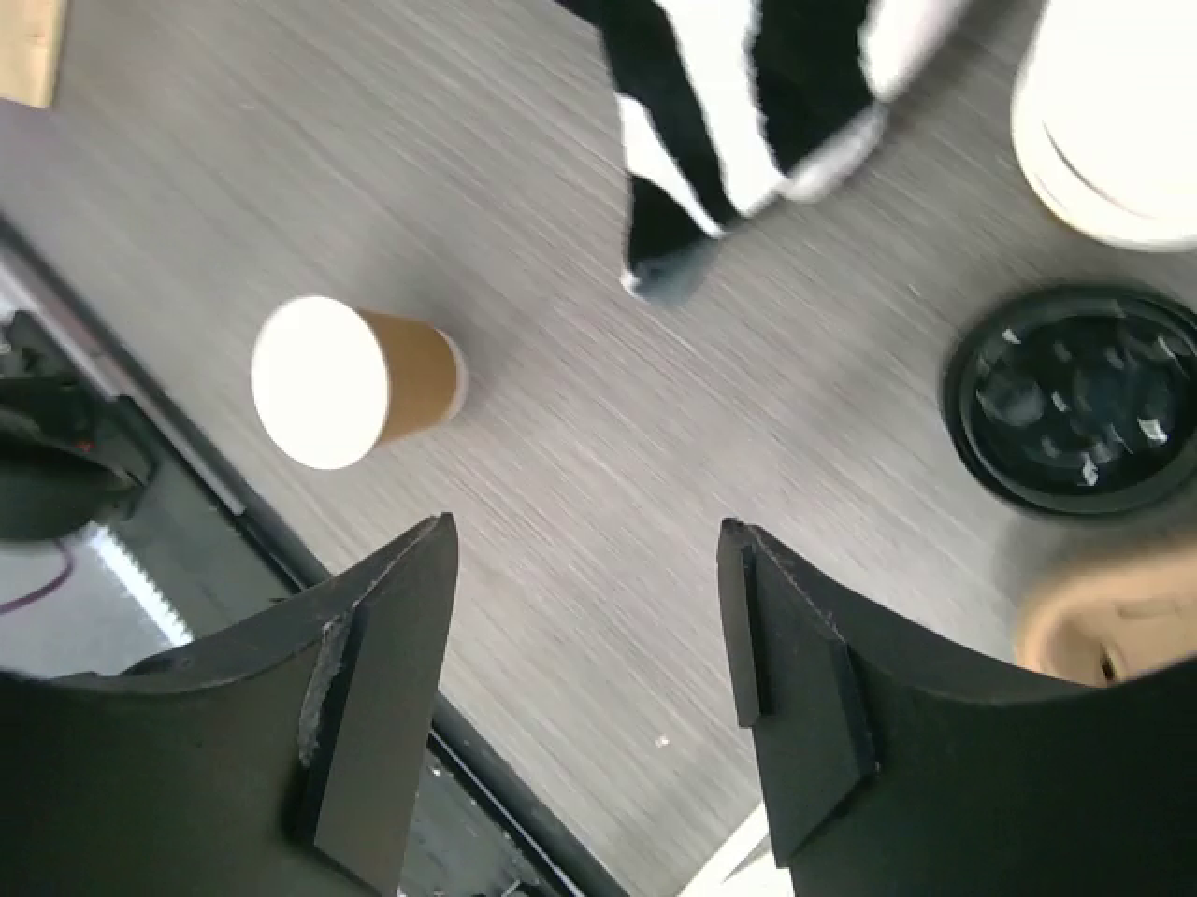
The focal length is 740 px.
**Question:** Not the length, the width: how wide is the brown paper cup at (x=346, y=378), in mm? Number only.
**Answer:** 105

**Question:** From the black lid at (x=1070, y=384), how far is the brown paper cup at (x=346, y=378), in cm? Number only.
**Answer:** 32.0

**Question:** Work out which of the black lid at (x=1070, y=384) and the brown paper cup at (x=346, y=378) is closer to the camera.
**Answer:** black lid

